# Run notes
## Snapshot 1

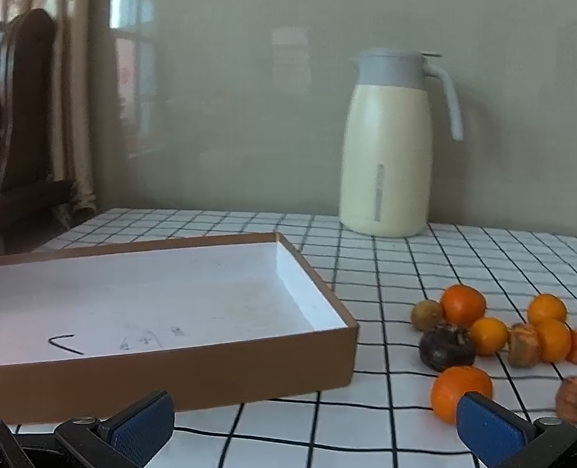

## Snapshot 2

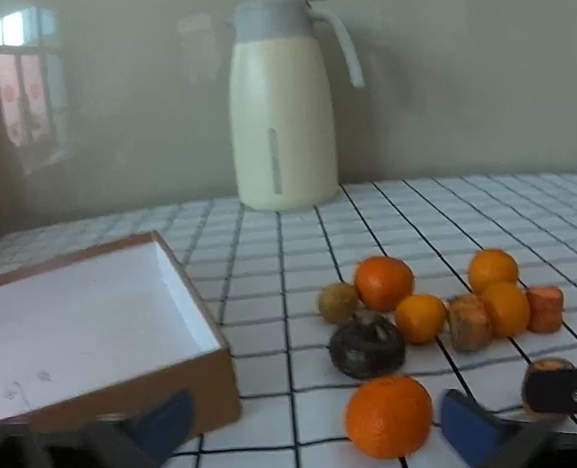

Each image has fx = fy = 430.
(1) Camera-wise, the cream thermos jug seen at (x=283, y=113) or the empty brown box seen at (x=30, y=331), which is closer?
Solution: empty brown box
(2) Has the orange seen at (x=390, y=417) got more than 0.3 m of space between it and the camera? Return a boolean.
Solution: False
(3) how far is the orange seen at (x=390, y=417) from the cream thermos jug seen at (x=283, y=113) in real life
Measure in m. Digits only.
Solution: 0.403
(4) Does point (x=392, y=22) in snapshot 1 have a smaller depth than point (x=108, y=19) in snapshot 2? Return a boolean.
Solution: False
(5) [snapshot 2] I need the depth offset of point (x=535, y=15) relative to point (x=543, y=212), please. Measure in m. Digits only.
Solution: 0.114
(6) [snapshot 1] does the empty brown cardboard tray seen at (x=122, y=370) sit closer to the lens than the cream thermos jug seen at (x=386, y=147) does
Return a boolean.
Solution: True
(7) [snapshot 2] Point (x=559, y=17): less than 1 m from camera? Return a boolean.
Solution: True
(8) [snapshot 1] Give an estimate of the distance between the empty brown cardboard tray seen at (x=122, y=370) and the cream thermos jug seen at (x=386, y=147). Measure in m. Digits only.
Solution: 0.467
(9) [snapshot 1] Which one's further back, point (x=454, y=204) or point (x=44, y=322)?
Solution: point (x=454, y=204)
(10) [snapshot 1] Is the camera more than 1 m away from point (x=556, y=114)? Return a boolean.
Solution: False
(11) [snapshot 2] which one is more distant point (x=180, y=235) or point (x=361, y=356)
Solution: point (x=180, y=235)
